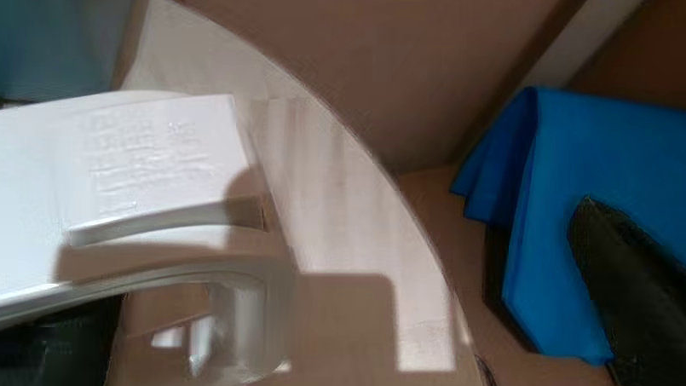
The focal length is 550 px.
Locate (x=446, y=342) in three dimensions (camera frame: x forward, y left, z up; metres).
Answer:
(0.244, -0.046, -0.067)

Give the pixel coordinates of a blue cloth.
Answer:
(624,198)

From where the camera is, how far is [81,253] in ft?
0.27

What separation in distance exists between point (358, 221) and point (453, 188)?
1.194 feet

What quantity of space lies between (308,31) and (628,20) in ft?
0.90

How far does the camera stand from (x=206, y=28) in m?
0.30

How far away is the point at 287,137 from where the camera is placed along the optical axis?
0.28 metres

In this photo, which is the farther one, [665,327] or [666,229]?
[666,229]

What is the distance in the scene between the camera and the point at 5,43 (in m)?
0.23

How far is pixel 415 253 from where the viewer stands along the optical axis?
26.1 cm

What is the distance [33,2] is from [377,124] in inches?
17.28

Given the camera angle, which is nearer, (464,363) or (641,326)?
(641,326)

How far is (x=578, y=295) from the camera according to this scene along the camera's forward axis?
1.576 ft

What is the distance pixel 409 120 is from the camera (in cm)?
62.2

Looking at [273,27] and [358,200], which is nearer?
[358,200]

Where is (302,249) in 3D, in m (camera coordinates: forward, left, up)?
(0.254, 0.019, -0.026)

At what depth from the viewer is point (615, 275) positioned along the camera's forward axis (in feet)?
0.33

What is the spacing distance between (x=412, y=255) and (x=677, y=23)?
13.92 inches
